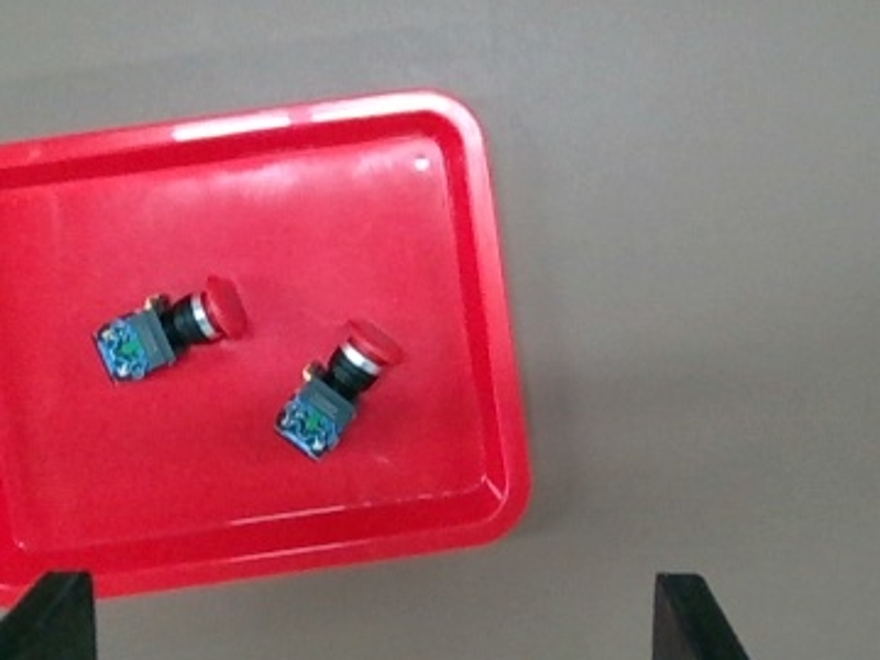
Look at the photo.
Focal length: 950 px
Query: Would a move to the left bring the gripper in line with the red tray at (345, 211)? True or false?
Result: true
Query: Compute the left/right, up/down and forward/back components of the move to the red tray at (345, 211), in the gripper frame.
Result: left by 1.8 in / up by 1.6 in / forward by 16.0 in
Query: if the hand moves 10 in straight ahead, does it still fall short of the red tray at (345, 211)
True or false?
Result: true
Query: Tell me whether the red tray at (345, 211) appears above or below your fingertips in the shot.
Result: above
